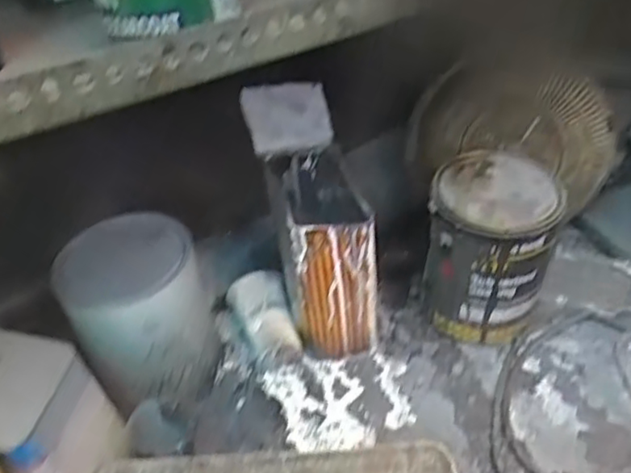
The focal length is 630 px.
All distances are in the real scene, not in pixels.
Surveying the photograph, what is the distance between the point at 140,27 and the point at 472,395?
621mm

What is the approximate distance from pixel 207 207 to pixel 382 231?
0.952 ft

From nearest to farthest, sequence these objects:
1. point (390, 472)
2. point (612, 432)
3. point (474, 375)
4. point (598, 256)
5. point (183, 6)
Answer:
point (183, 6), point (390, 472), point (612, 432), point (474, 375), point (598, 256)

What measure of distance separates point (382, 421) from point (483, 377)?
0.501 ft

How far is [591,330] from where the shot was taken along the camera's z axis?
0.881 meters

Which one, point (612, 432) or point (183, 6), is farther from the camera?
point (612, 432)

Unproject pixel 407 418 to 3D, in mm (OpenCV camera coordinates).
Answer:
(116, 228, 793)

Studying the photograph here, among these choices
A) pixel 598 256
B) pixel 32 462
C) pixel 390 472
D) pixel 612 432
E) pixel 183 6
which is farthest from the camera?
pixel 598 256

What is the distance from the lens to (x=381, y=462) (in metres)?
0.617

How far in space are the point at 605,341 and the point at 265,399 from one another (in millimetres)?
471

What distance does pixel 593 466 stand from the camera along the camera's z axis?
71.9 cm

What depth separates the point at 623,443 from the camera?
0.739m

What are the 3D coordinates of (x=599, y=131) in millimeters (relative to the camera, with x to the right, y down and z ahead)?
(404, -150, 898)

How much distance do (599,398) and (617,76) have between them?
0.520 metres

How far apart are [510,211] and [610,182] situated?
13.08 inches

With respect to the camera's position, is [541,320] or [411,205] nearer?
[541,320]

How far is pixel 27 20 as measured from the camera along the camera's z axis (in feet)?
1.851

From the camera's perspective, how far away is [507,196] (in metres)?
0.778

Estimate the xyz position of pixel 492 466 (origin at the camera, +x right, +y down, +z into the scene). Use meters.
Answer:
(0.202, 0.263, 0.722)

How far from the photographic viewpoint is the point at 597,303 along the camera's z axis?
867 millimetres

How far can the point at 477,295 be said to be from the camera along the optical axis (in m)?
0.813

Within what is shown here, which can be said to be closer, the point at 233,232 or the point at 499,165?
the point at 499,165

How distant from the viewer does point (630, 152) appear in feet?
3.324
